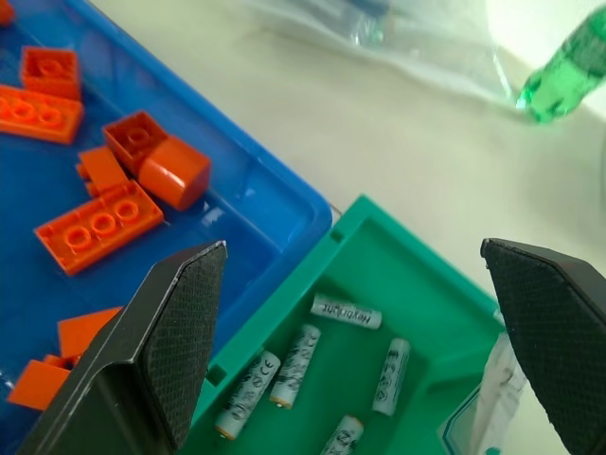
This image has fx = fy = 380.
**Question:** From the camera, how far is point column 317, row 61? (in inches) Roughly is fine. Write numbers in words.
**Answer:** Fourteen inches.

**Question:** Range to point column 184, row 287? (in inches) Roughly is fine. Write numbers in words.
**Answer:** Three inches.

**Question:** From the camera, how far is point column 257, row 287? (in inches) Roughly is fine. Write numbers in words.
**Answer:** Seven inches.

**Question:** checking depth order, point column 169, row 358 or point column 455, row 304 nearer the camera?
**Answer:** Point column 169, row 358.

